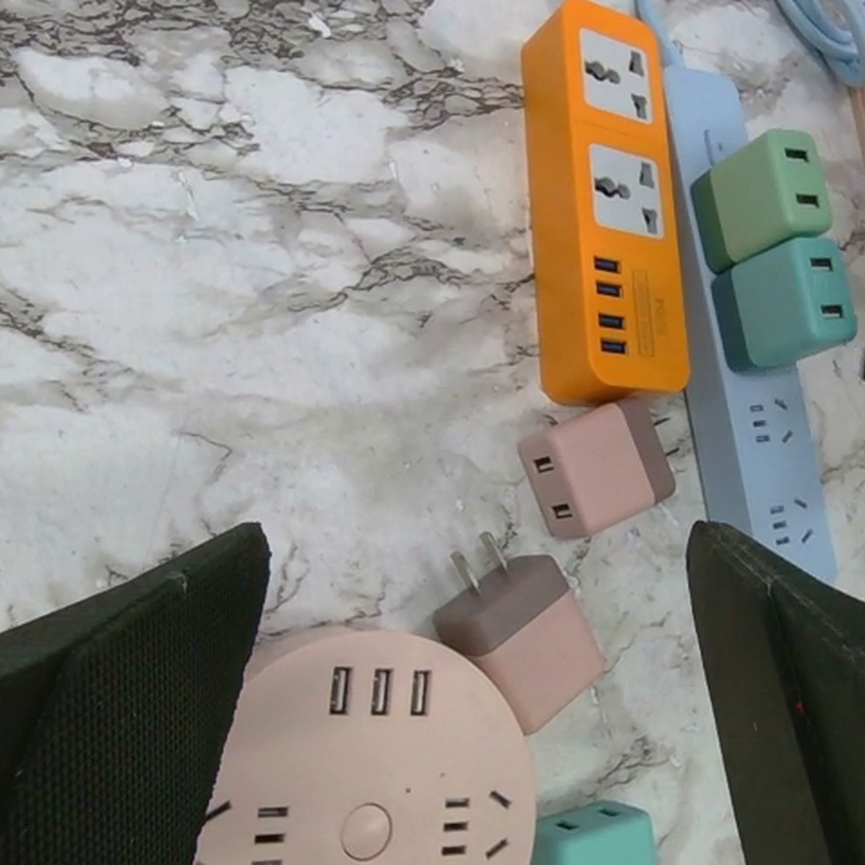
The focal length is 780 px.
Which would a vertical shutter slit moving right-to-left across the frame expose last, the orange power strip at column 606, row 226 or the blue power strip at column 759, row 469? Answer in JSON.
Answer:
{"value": "the orange power strip"}
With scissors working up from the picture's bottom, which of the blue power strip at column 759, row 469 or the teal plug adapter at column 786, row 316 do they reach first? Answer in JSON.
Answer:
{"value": "the blue power strip"}
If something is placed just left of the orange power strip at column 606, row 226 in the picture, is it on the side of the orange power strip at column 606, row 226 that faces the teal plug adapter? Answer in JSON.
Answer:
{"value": "no"}
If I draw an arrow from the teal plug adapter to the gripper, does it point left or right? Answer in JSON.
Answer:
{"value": "left"}
